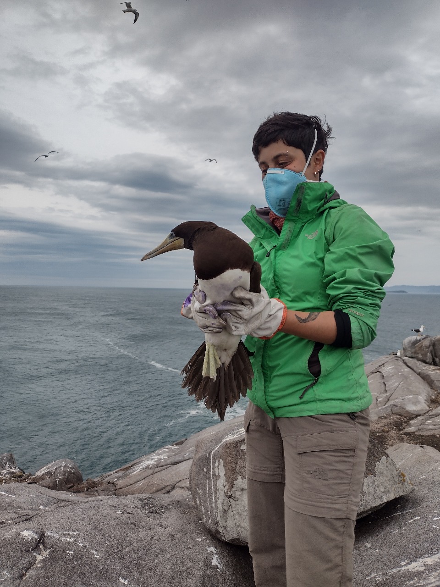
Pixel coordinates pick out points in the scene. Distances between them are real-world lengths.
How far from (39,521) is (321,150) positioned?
191 inches

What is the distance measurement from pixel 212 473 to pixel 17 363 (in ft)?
147

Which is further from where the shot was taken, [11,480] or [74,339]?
[74,339]

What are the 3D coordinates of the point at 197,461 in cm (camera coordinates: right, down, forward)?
(-31, 228, 535)

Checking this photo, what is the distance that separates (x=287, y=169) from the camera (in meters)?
2.79

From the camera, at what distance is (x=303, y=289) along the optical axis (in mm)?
2521

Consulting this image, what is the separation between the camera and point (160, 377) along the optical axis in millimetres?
35781

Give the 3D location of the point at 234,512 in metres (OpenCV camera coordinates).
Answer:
(0.18, 2.58, 4.64)

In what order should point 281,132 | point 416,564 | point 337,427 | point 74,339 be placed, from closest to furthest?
point 337,427 → point 281,132 → point 416,564 → point 74,339

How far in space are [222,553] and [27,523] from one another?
222 cm

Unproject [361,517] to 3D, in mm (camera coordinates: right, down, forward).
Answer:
(1713, 2713, 4777)

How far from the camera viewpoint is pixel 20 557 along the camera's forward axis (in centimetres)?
390

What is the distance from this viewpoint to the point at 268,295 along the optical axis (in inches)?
107

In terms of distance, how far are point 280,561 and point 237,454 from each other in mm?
2192

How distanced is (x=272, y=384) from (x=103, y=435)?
22.6m

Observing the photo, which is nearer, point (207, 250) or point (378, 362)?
point (207, 250)

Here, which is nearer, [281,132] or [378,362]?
[281,132]

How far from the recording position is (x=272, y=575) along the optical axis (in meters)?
2.78

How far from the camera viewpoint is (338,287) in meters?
2.30

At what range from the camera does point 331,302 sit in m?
2.44

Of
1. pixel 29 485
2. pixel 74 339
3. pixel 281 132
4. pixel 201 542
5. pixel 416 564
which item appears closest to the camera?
pixel 281 132

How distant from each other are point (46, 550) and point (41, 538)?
0.56 feet

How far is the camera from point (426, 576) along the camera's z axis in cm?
340
